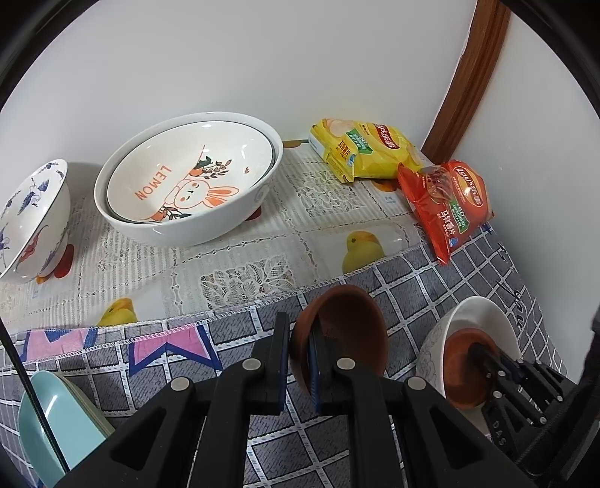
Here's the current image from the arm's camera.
Operator: What depth would a depth sensor at the camera report for the point at (248, 135) (mm)? Leave out the unit.
Robot: 238
Operator: What depth would a depth sensor at the camera report for the point at (150, 169) (mm)? Leave out the unit.
Robot: 226
Operator: What depth would a depth sensor at the camera report for the point at (303, 246) (mm)? Leave out the unit.
Robot: 220
Operator: What depth would a depth sensor at the camera report for the point at (414, 271) (mm)? Leave out the unit.
Robot: 225
Operator: What depth would a depth sensor at the camera report for the point at (336, 445) (mm)? Leave out the unit.
Robot: 135
Operator: What depth would a depth sensor at the camera report for the point at (332, 167) (mm)? Leave out the unit.
Robot: 292
